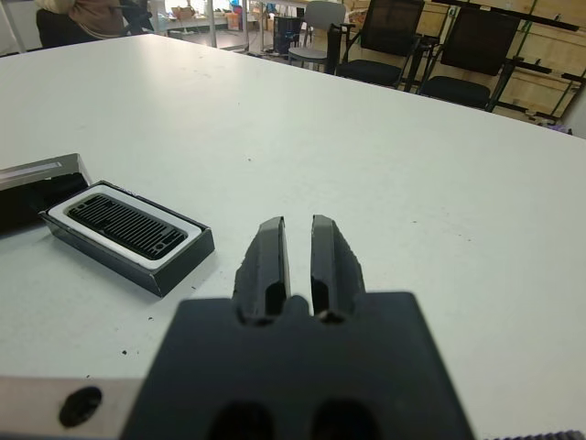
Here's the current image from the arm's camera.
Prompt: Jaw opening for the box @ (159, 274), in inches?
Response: 2.1 inches

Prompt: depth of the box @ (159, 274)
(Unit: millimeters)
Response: 157 millimeters

